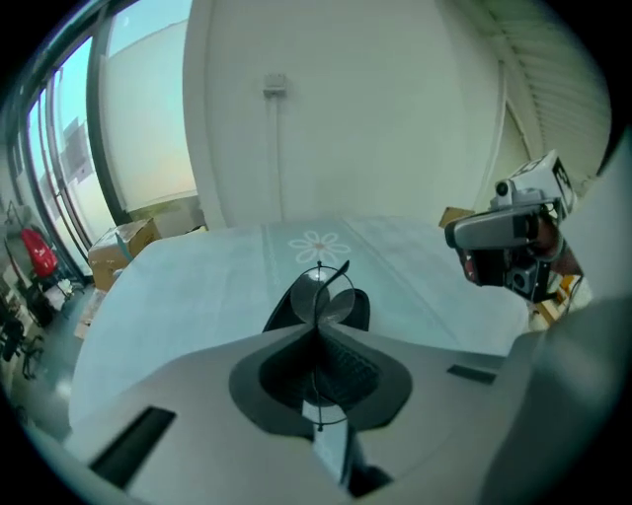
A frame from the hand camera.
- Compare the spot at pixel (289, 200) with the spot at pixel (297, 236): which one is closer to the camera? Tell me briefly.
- the spot at pixel (297, 236)
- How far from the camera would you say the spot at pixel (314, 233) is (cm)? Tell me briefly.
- Estimated at 43.7 cm.
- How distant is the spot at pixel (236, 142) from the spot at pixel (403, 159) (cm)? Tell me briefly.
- Roughly 81.3 cm.
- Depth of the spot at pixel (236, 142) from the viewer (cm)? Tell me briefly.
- Roughly 47.9 cm from the viewpoint.
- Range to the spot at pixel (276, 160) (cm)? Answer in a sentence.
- It's roughly 56.6 cm from the lens.
